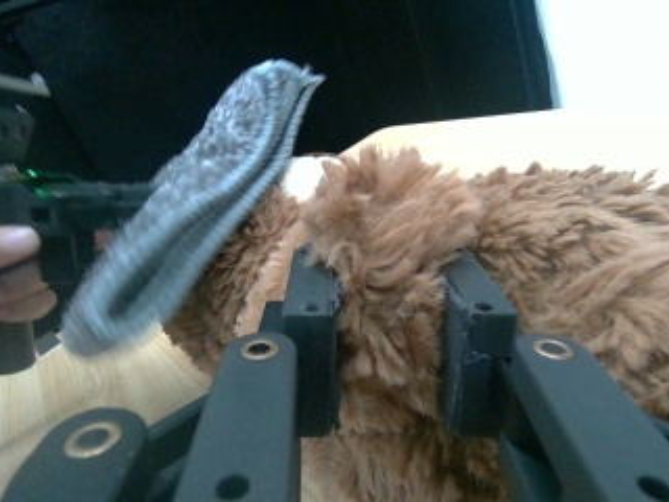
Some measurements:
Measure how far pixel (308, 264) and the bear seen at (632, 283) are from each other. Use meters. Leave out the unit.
0.06
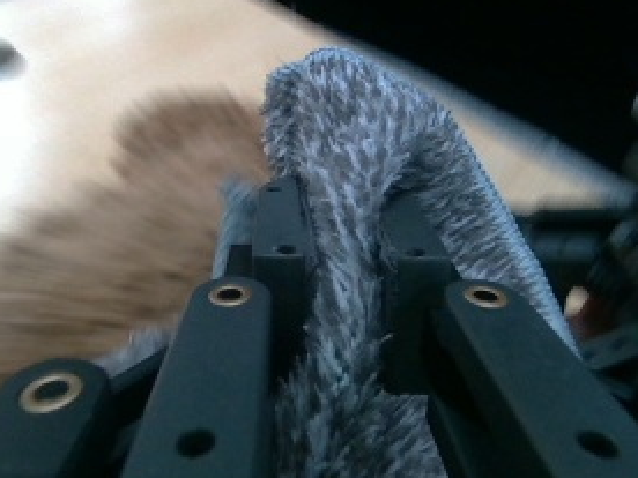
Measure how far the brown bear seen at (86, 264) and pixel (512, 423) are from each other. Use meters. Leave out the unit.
0.24
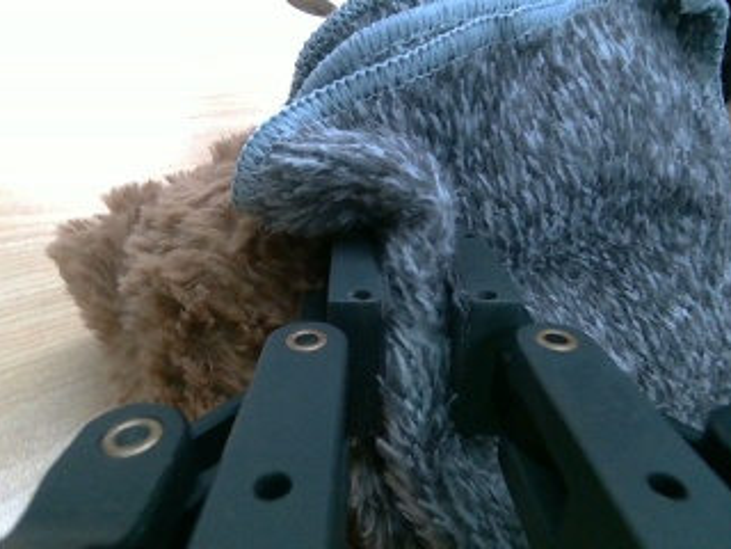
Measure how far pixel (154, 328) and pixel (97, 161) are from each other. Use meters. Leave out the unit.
0.16
